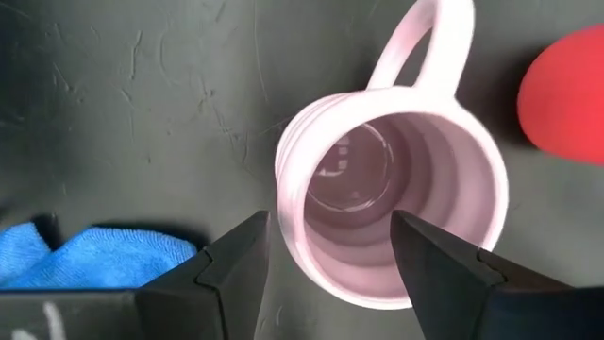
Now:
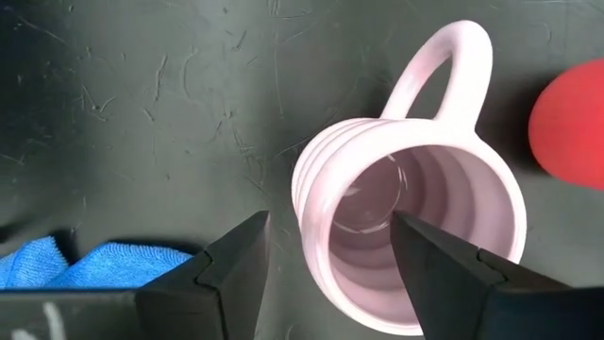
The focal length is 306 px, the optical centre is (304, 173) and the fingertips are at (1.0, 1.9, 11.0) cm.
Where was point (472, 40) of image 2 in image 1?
[452, 2]
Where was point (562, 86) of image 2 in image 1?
[552, 56]
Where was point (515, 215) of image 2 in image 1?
[497, 190]
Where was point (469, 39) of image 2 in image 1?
[449, 1]
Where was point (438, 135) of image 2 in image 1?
[417, 102]
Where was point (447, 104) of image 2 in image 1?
[427, 70]
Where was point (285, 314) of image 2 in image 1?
[275, 294]
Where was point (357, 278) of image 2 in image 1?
[341, 255]
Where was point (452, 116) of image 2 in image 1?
[432, 82]
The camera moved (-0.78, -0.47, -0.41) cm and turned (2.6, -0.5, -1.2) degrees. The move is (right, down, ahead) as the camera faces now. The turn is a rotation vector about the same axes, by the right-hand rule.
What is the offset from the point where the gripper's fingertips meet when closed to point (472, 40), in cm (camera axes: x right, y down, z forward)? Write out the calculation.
Match in image 1: (452, 2)
Lens distortion: small
With the camera's turn undone = (452, 2) rotated by (-2.6, 0.5, 1.2) degrees = (455, 22)
Shift in y = 22 − 40 = -18 px
Pixels from centre = 22 − 173 = -151 px
Depth = (focal length × move down − pixels from centre × move ahead) ÷ shift = (306 × (-0.47) − (-151) × (-0.41)) ÷ (-18) = (-143.82 − 61.91) ÷ (-18) = -205.73 ÷ (-18) = 11.4 cm
Right of the camera = (x − centre x) × depth ÷ focal length = (472 − 304) × 11.4 ÷ 306 = 6.3 cm
Down from the camera = (y − centre y) × depth ÷ focal length = (40 − 173) × 11.4 ÷ 306 = -5.0 cm
Offset = (right, down, depth) − fingertips = (6.3, -5.0, 11.4) − (1.0, 1.9, 11.0) = (5.3, -6.9, 0.4) cm
Between the fingers? no
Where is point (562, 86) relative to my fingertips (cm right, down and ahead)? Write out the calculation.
Match in image 1: (552, 56)
Lens distortion: small
With the camera's turn undone = (552, 56) rotated by (-2.6, 0.5, 1.2) degrees = (555, 76)
Shift in y = 76 − 86 = -10 px
Pixels from centre = 76 − 173 = -97 px
Depth = (focal length × move down − pixels from centre × move ahead) ÷ shift = (306 × (-0.47) − (-97) × (-0.41)) ÷ (-10) = (-143.82 − 39.77) ÷ (-10) = -183.59 ÷ (-10) = 18.4 cm
Right of the camera ≈ 15.7 cm
Down from the camera ≈ -5.3 cm
Offset = (right, down, depth) − fingertips = (15.7, -5.3, 18.4) − (1.0, 1.9, 11.0) = (14.7, -7.2, 7.4) cm
Between the fingers? no
